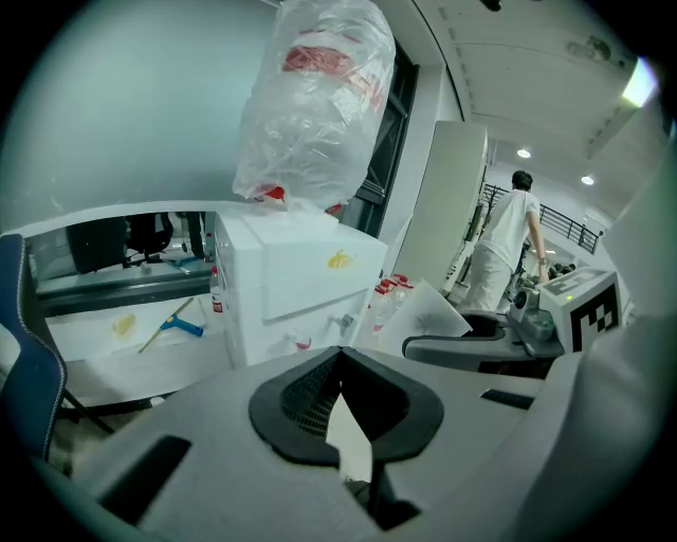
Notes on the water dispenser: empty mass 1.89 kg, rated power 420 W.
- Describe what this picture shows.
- A fisheye view of an indoor space shows a white water dispenser topped with a plastic-wrapped bottle, a chair to the left, a person in light clothing facing away on the right, and gripper parts in the foreground.
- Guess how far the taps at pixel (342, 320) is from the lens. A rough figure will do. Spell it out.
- Thirty-three centimetres
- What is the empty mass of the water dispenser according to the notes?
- 1.89 kg
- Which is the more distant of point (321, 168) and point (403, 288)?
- Point (403, 288)
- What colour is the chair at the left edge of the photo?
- The chair is dark blue.
